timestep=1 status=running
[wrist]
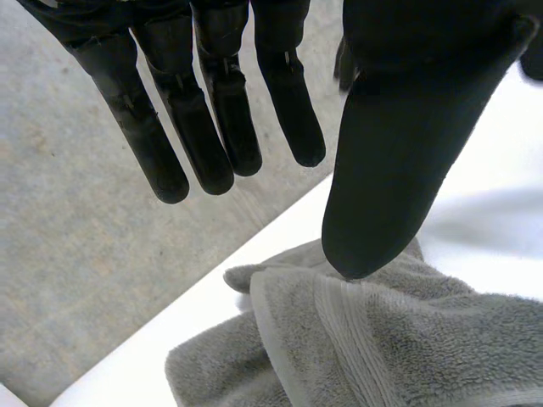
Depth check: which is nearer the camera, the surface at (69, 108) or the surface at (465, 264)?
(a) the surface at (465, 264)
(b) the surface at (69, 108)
a
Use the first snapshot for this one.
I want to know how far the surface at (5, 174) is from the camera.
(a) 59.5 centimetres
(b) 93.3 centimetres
a
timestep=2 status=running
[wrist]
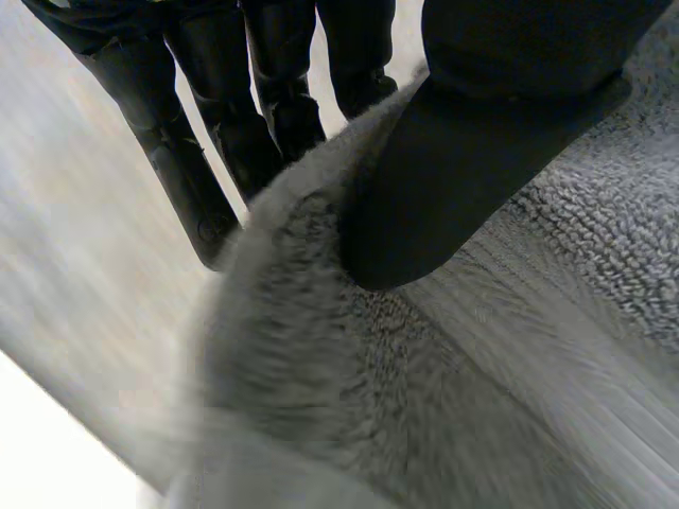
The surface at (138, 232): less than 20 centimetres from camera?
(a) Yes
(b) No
b
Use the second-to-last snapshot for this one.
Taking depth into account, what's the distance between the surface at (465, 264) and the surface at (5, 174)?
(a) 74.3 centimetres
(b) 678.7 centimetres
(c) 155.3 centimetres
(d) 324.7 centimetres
a
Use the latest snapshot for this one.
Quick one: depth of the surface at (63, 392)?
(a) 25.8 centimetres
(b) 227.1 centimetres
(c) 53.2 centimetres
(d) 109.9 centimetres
c
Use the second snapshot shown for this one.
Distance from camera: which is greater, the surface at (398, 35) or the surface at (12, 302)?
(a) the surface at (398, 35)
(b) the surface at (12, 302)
a
